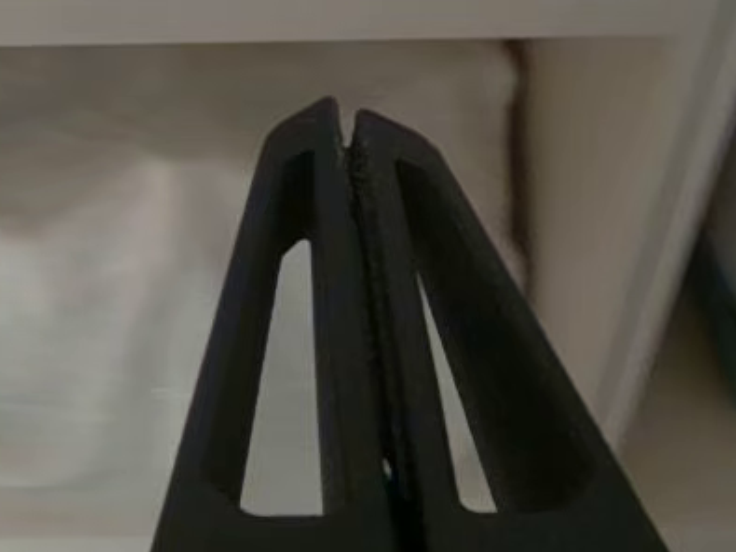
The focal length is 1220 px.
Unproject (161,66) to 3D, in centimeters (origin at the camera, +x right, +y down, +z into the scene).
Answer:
(-13.1, -13.3, 74.9)

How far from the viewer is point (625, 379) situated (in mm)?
687

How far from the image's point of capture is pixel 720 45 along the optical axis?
527 mm

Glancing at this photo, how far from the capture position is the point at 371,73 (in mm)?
752

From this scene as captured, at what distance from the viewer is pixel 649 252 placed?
0.618m

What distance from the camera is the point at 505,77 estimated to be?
0.776 m

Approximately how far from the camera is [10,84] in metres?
0.739

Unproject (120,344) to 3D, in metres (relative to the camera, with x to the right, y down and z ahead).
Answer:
(-0.151, 0.040, 0.727)

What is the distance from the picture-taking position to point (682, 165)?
0.577 meters

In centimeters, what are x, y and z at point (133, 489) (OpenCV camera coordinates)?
(-14.9, 13.3, 76.3)

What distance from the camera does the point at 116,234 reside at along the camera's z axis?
2.302ft

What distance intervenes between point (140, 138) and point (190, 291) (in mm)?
95

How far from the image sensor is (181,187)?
69.7 cm
